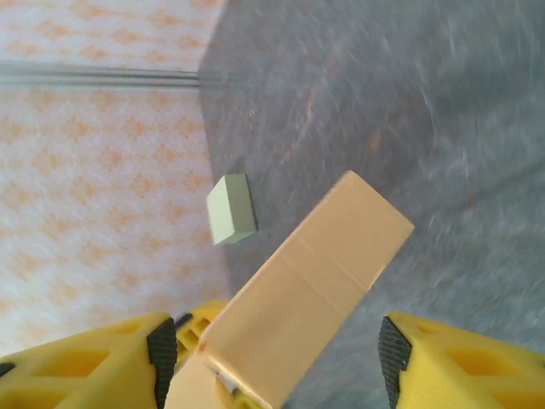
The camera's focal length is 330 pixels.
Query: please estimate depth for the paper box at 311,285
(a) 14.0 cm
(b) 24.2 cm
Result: (a)
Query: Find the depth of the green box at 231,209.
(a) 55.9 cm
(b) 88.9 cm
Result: (a)
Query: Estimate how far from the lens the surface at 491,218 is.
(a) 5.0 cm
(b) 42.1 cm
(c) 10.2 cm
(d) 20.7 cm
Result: (d)
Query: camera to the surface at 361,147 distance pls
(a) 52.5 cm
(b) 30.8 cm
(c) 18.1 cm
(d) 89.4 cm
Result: (b)
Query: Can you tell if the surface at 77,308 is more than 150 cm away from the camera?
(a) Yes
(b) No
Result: (b)
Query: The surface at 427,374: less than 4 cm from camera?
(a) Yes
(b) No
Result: (b)
